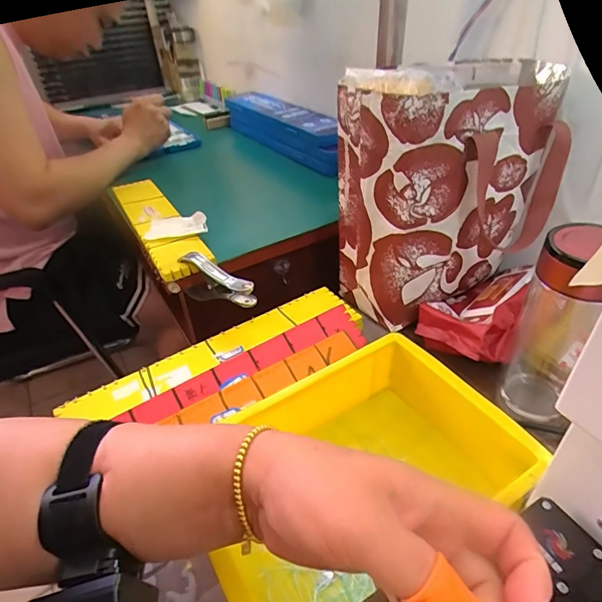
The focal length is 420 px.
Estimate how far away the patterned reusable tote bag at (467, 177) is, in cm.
49.9
